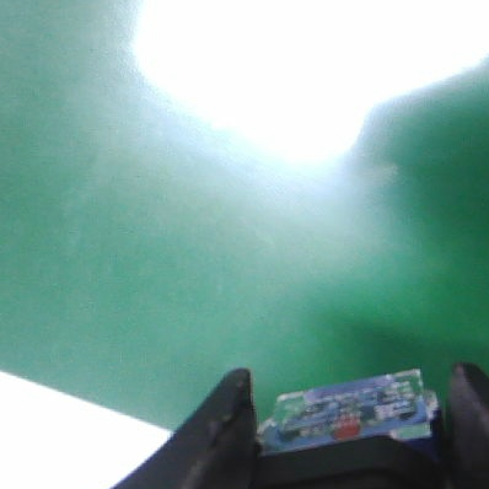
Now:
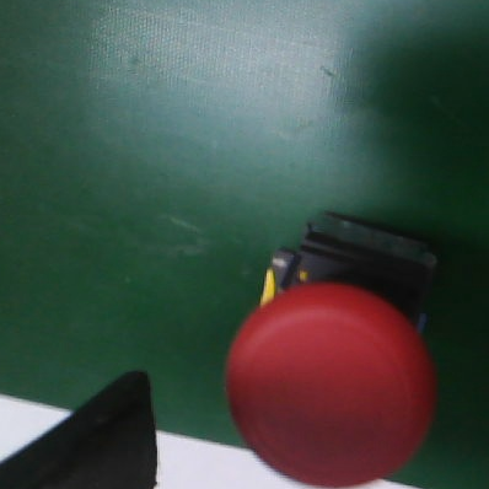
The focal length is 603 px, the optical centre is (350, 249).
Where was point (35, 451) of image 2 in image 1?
on the gripper
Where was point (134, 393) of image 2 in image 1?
on the gripper
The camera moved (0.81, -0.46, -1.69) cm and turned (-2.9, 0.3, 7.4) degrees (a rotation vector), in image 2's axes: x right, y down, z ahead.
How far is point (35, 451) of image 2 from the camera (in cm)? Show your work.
Match in image 1: it moves with the camera, so can't triangulate
Depth by eye ≈ 8.4 cm
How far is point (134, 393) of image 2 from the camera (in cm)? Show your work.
Match in image 1: it moves with the camera, so can't triangulate
Depth by eye ≈ 10.3 cm
